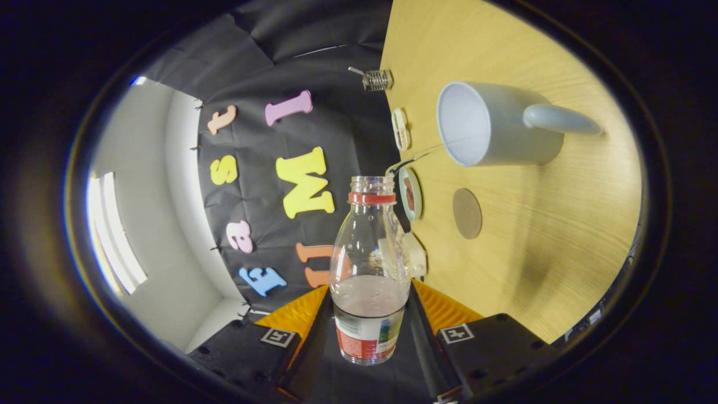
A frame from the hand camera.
1. Depth to the grey cup at (495, 124), please.
(A) 27 millimetres
(B) 15 millimetres
(C) 50 millimetres
(D) 91 millimetres
D
2. For this photo, is the round brown coaster at (467, 213) or the surface at (488, 193) closer to the camera?
(A) the surface at (488, 193)
(B) the round brown coaster at (467, 213)
A
3. farther from camera: the surface at (371, 307) or the surface at (250, 106)?
(A) the surface at (371, 307)
(B) the surface at (250, 106)
B
4. Say which is nearer to the lens: the surface at (465, 83) or the surface at (300, 107).
(A) the surface at (300, 107)
(B) the surface at (465, 83)
B
